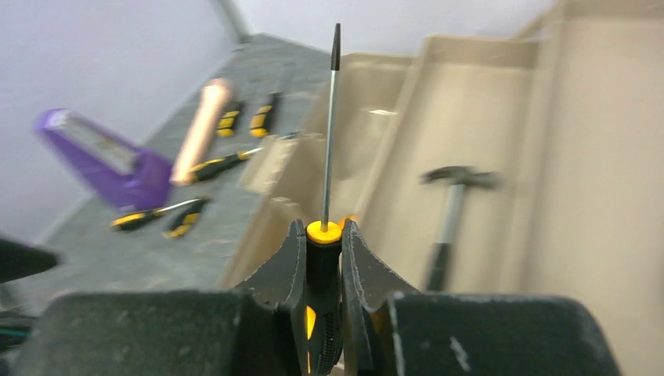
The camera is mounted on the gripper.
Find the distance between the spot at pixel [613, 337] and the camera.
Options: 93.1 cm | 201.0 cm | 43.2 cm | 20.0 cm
20.0 cm
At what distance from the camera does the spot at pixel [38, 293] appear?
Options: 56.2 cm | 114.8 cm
56.2 cm
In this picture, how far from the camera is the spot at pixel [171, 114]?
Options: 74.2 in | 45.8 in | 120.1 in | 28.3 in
28.3 in
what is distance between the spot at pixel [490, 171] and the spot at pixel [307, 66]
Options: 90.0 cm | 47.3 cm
47.3 cm
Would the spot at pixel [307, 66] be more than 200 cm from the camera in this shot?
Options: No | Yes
No
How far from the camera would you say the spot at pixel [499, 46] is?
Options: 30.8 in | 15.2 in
15.2 in
